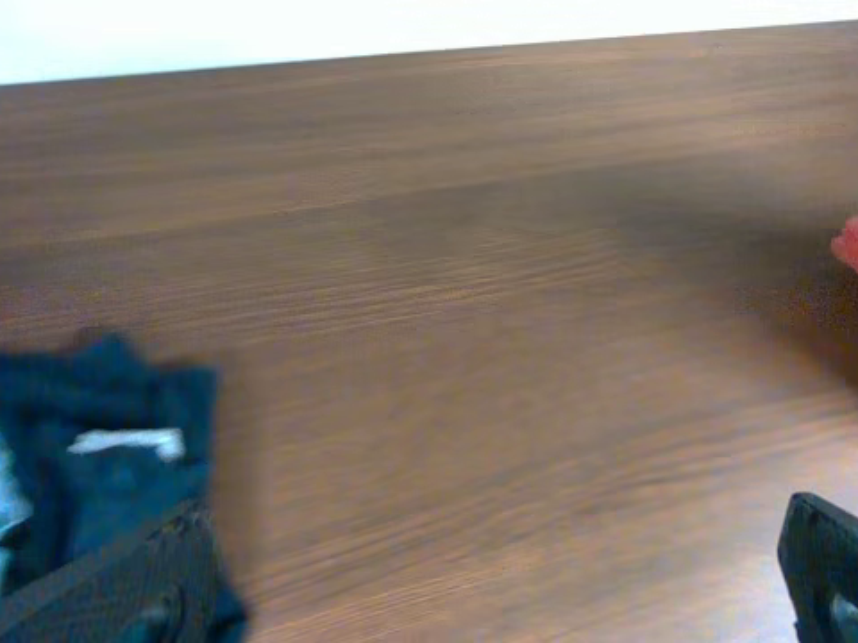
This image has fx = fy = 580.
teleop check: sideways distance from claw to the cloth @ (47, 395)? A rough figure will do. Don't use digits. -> twenty-seven centimetres to the left
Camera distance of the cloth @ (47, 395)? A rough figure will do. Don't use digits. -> thirty-four centimetres
